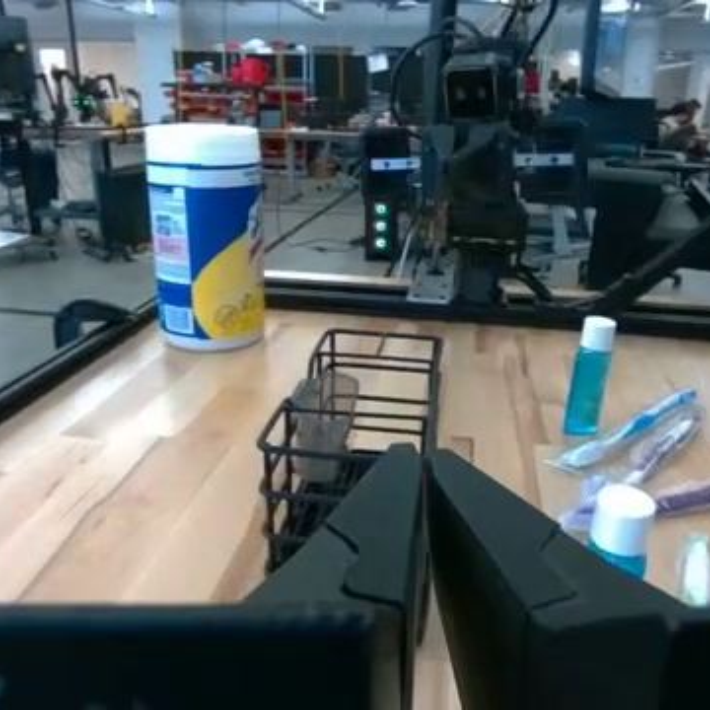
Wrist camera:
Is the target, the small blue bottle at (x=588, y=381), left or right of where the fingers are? right
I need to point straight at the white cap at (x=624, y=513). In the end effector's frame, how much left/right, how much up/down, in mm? 96 right, 92 down
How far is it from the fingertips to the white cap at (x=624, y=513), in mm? 184
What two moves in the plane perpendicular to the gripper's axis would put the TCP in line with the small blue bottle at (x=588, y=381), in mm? 165 right, 131 down
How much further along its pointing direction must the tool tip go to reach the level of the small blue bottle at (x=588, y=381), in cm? 37
